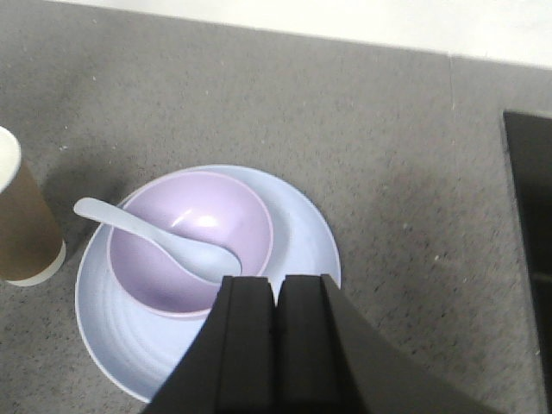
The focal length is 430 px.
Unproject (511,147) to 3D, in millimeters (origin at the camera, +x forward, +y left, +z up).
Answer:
(490, -266, 53)

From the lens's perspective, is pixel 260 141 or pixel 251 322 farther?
pixel 260 141

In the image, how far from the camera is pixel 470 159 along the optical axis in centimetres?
48.3

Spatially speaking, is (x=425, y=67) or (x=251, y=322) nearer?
(x=251, y=322)

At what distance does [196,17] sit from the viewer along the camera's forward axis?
24.81 inches

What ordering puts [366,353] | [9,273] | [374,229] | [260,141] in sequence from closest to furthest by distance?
[366,353] → [9,273] → [374,229] → [260,141]

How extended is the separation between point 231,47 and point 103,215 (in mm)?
340

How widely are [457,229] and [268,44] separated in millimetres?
354

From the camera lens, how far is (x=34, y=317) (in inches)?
14.28

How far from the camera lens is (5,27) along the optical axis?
61.1 cm

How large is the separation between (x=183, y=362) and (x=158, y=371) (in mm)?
281

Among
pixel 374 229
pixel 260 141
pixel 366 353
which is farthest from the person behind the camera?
pixel 260 141

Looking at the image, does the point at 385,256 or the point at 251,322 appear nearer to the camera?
the point at 251,322

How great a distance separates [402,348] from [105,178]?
331 mm

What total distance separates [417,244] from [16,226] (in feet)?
1.127

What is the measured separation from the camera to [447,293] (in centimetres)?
38.7

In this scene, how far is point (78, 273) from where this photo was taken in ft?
1.178

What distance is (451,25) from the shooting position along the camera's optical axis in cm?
56.4

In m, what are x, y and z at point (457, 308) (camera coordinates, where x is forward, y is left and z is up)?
(0.379, -0.158, -0.101)

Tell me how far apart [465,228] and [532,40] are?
0.991 feet

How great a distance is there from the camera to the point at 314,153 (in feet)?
1.574

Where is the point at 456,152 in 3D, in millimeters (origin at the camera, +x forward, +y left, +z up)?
(488, -203, 47)

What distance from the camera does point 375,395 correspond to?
66mm
